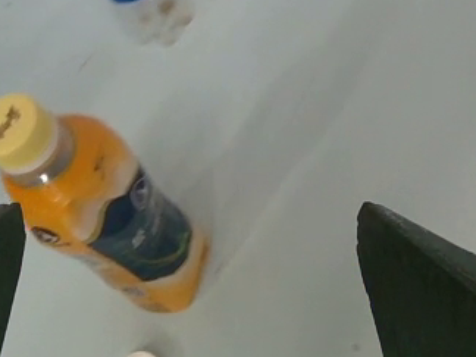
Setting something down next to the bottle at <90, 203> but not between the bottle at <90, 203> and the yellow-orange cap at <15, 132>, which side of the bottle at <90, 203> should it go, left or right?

right

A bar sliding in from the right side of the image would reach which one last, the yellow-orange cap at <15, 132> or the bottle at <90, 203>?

the yellow-orange cap

